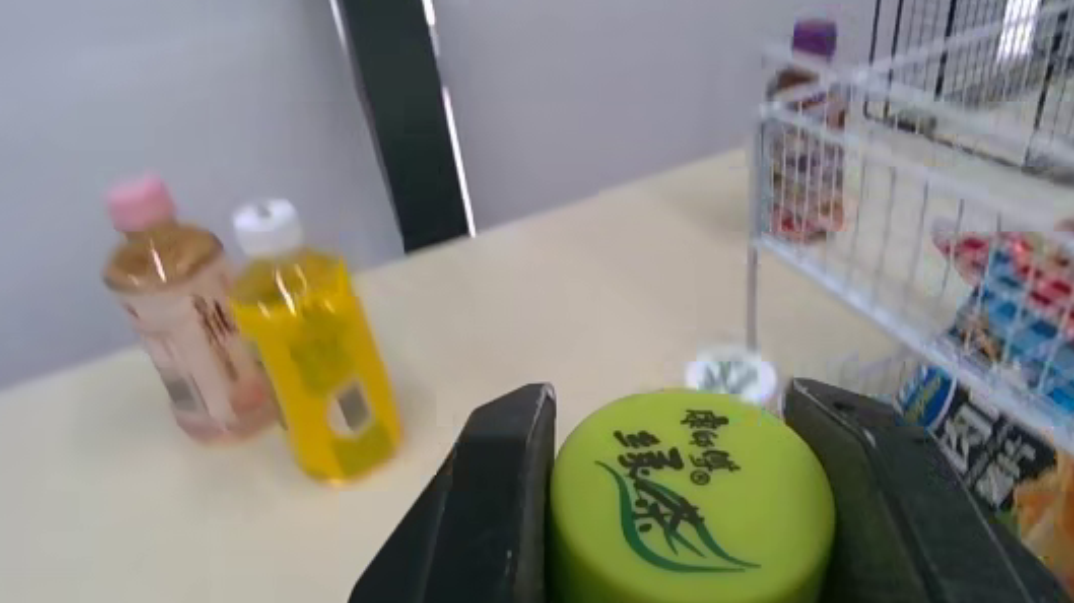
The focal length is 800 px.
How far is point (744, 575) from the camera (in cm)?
7.3
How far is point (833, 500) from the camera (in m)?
0.081
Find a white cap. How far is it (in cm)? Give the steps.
Position in the image: (266, 226)
Endpoints: (236, 236), (299, 220)
Apparent size = sqrt((299 - 236)^2 + (236 - 220)^2) = 65 px
Physical size ≈ 2.9 cm
Distance = focal length * physical size / apparent size = 800 * 2.9 / 65 = 35.7 cm
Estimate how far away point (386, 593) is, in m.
0.064
